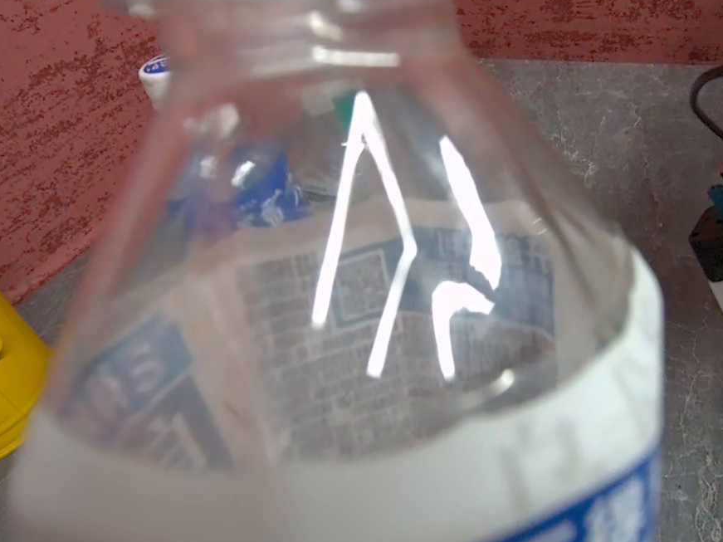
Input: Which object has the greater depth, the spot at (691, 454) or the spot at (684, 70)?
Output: the spot at (684, 70)
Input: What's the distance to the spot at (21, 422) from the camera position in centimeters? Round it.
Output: about 42 cm
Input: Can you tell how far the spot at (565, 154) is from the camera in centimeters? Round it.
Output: about 49 cm
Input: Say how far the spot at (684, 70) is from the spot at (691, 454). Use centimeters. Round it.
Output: about 43 cm
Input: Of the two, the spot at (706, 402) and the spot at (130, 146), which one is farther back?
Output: the spot at (130, 146)
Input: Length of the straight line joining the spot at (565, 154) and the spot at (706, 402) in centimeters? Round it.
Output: about 26 cm
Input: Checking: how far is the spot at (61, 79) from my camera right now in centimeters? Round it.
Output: about 58 cm
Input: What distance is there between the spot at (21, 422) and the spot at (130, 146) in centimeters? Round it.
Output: about 32 cm
